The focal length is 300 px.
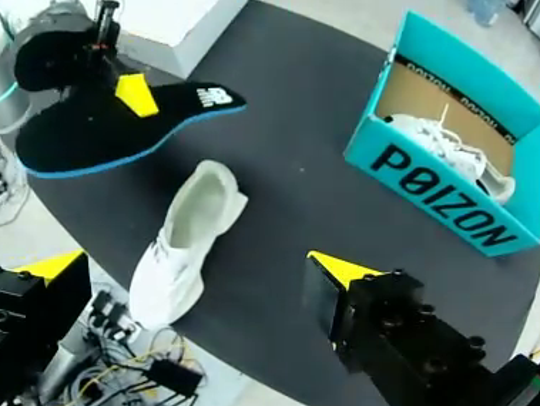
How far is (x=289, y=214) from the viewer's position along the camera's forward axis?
1.720 ft

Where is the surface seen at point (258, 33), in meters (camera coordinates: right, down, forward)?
(-0.012, -0.382, 0.613)

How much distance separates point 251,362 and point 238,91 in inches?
20.05

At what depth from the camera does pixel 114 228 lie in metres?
0.507

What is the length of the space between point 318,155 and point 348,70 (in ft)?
0.704

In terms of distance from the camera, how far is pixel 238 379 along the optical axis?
1.033 m

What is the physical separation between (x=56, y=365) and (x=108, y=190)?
841 mm

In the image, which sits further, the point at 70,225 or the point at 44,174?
the point at 70,225

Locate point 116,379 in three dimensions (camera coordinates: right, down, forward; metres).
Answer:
(-0.551, 0.750, 0.956)

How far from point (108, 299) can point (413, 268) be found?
42.00 inches

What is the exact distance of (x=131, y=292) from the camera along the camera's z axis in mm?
444

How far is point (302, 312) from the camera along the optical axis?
19.14 inches

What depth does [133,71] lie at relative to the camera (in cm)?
23.0

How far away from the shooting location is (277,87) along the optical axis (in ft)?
1.901

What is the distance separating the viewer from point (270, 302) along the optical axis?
0.490 metres

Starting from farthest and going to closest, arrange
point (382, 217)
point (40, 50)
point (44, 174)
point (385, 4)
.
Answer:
point (385, 4) → point (382, 217) → point (40, 50) → point (44, 174)

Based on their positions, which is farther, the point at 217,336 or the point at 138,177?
the point at 138,177
